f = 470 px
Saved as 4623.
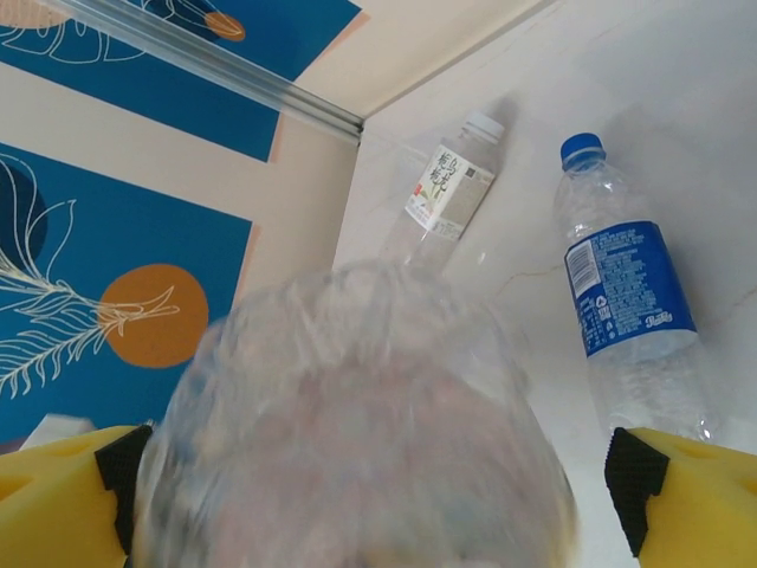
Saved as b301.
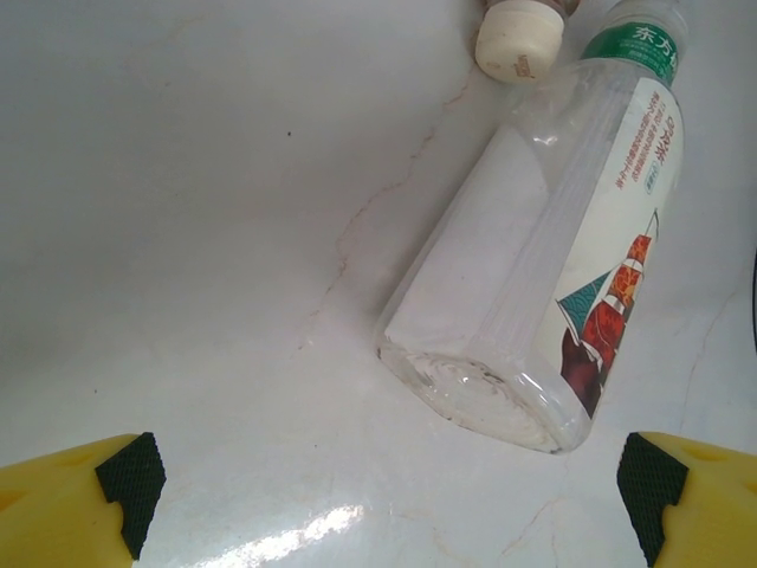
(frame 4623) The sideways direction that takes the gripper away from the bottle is left.
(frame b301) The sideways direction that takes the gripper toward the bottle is right.
